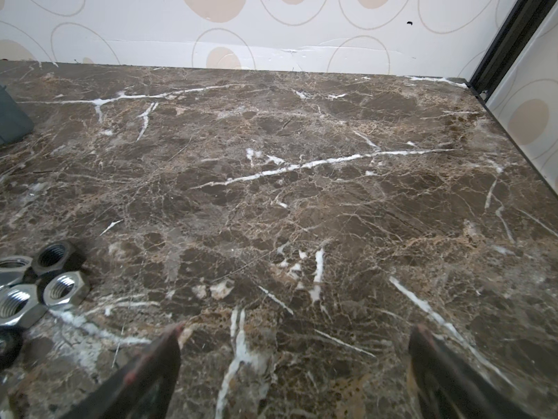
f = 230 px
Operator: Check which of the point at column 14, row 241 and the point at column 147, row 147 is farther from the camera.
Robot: the point at column 147, row 147
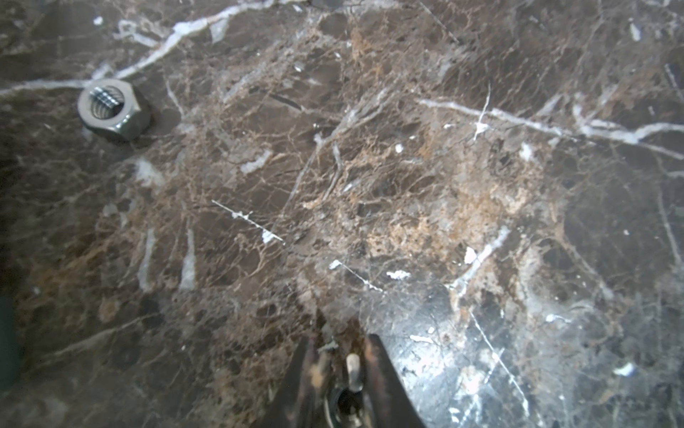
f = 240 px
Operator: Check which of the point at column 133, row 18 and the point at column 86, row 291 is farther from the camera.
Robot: the point at column 133, row 18
